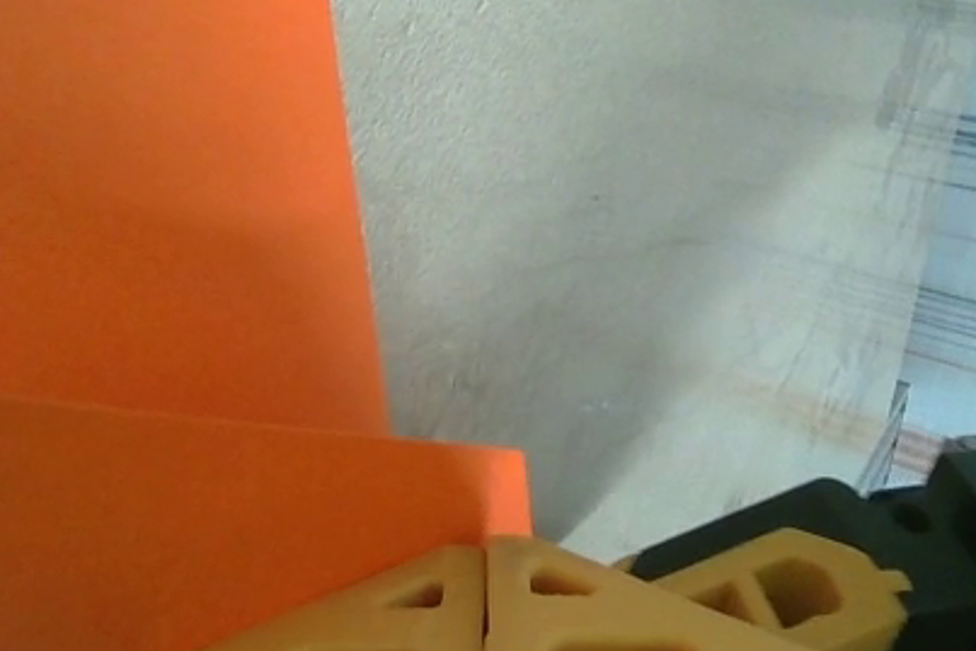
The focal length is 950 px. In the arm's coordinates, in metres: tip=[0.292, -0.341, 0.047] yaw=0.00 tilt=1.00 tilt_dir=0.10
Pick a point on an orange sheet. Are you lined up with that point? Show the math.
Orange sheet: at (27, 139)
Where the gripper would land if it went straight down: (268, 483)
Offset right in the image ~ -0.022 m
Offset up in the image ~ 0.047 m
Image right, in the arm's axes = (cos(yaw), sin(yaw)) = (cos(0.00), sin(0.00)) = (1.000, 0.000)
Image up, in the arm's axes = (-sin(yaw), cos(yaw)) = (0.000, 1.000)
Move = offset right * image right + offset up * image up = -0.022 * (1.000, 0.000) + 0.047 * (0.000, 1.000) = (-0.022, 0.047) m
Goal = tip + move = (0.292, -0.341) + (-0.022, 0.047) = (0.270, -0.294) m
Length of the move = sqrt((-0.022)**2 + 0.047**2) = 0.052 m
Lined up (within 0.02 m)? 0.052 >= 0.02, so no
